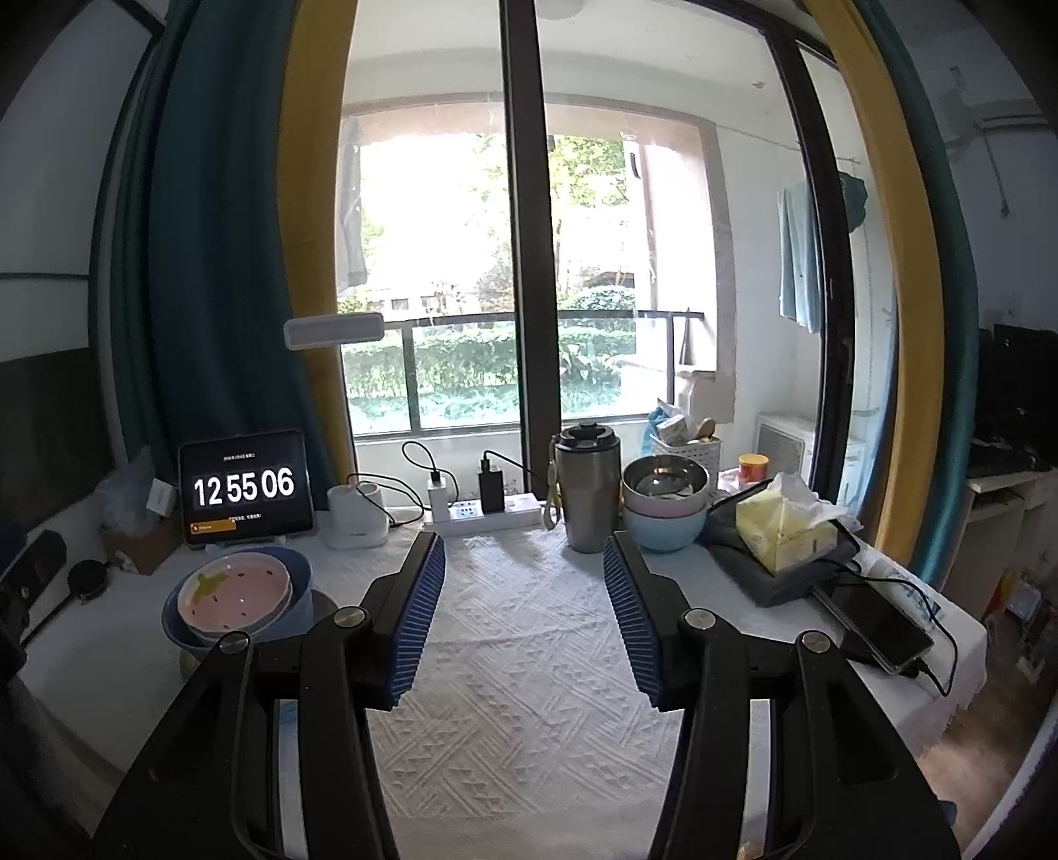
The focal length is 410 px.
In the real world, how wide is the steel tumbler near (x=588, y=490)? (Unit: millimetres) 102
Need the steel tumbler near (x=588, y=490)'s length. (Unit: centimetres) 18.2
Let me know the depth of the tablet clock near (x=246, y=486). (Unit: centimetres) 55.6
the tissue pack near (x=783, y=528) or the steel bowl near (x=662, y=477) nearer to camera tissue pack
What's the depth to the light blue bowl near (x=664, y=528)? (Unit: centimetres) 47.9
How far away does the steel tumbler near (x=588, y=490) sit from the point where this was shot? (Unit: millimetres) 513
